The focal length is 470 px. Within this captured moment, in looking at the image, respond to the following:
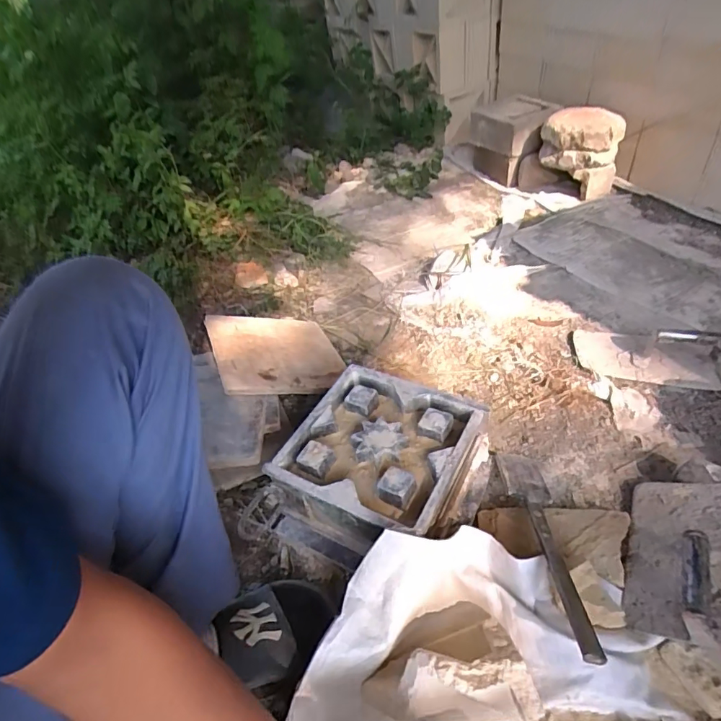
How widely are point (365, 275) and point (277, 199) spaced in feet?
1.160

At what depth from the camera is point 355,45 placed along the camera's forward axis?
193.2cm

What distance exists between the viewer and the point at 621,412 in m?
0.779

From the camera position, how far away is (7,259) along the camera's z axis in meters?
1.210

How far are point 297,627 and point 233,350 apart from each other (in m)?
0.488

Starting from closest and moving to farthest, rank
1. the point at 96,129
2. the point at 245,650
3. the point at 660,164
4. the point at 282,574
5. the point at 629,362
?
the point at 245,650 → the point at 282,574 → the point at 629,362 → the point at 96,129 → the point at 660,164

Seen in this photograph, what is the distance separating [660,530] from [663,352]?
1.327 feet

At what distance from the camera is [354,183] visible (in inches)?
63.50

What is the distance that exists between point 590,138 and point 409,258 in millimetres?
616

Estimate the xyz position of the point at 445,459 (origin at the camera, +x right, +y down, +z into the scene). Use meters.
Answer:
(0.109, 0.128, 0.605)

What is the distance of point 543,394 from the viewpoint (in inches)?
32.45

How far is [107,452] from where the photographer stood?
0.396 meters

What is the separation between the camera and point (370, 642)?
0.509 meters

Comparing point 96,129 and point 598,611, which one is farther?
point 96,129

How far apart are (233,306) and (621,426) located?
855 mm

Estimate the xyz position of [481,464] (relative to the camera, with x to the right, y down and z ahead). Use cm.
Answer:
(18.4, 15.9, 71.3)

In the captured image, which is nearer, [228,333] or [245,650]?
[245,650]

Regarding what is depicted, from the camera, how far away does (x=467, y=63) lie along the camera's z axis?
164.9cm

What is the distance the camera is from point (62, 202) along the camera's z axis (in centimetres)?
121.6

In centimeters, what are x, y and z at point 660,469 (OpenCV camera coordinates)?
(44.6, 16.2, 69.6)

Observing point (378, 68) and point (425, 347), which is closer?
point (425, 347)

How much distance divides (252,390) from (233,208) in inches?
26.75

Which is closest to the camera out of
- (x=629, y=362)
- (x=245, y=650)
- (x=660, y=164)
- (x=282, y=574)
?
(x=245, y=650)
